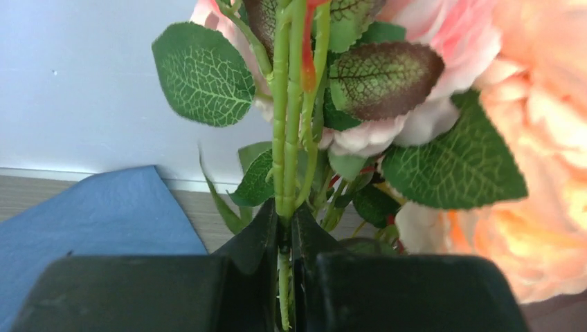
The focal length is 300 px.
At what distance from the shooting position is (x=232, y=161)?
1.594ft

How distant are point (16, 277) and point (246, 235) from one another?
0.57 m

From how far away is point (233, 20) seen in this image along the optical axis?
0.10 m

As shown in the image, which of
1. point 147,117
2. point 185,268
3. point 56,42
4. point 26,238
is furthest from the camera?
point 26,238

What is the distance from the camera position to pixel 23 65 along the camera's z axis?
35.5 centimetres

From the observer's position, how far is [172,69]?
0.10 metres

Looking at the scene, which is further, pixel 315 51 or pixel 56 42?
pixel 56 42

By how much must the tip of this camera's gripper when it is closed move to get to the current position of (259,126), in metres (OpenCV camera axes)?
(-0.038, -0.077, 0.258)

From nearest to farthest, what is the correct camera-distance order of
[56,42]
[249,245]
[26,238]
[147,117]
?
[249,245] → [56,42] → [147,117] → [26,238]

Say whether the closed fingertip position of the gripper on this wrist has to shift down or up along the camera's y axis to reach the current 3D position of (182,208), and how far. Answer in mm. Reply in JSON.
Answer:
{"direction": "down", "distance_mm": 48}

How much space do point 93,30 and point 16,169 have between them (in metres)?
0.45

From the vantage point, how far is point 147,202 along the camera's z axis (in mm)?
506

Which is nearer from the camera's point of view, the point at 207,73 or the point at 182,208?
the point at 207,73

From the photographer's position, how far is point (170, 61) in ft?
0.33

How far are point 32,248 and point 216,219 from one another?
11.90 inches

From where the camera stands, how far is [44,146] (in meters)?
0.50

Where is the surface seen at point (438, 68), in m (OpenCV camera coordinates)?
(0.042, -0.029, 0.084)

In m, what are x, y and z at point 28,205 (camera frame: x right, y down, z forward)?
(-0.469, 0.064, 0.532)

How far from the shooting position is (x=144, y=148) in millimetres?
482

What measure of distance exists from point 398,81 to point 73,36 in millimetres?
364

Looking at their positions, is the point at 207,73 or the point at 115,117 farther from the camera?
the point at 115,117

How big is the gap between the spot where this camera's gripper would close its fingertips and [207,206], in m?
0.39

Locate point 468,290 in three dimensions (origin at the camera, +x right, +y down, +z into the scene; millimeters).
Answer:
(19, 13, 31)

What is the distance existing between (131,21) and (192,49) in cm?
25.5

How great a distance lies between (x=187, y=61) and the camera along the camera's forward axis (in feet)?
0.32

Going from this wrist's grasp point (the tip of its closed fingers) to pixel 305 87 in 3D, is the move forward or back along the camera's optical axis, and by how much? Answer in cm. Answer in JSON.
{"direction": "back", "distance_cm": 6.1}

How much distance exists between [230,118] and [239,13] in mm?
34
